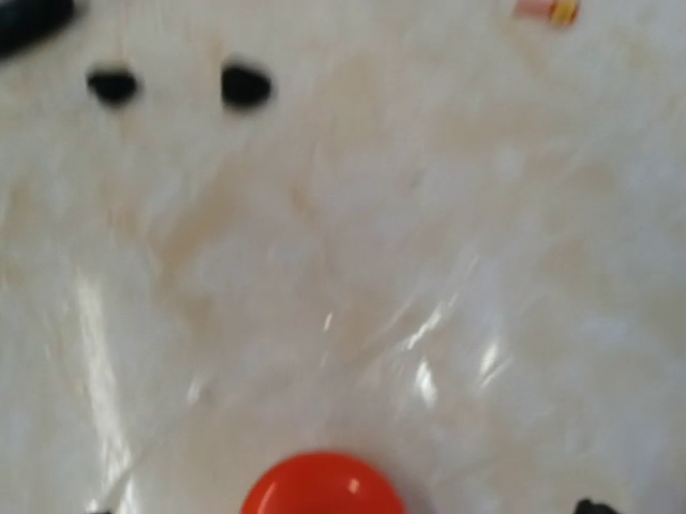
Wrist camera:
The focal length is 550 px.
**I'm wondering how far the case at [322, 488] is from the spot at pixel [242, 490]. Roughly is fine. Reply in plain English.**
It's about 1 inch.

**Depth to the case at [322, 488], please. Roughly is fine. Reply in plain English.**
It's about 6 inches away.

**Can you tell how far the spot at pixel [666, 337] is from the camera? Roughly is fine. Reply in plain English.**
7 inches from the camera.

